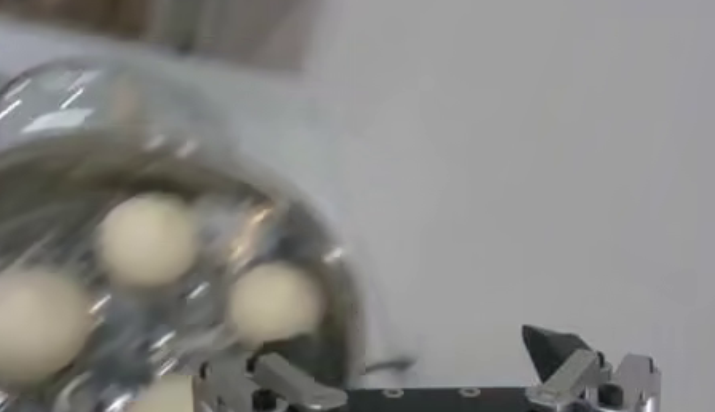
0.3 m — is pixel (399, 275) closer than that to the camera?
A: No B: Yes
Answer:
A: No
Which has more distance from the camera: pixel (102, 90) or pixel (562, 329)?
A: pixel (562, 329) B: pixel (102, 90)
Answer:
B: pixel (102, 90)
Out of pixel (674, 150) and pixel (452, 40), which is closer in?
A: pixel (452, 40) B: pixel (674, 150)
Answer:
B: pixel (674, 150)
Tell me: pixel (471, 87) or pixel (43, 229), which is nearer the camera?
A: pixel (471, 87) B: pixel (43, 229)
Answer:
B: pixel (43, 229)
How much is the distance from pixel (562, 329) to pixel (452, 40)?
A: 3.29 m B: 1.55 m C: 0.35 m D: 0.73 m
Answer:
C: 0.35 m
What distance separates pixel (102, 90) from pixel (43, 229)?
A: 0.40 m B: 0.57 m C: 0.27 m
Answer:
A: 0.40 m
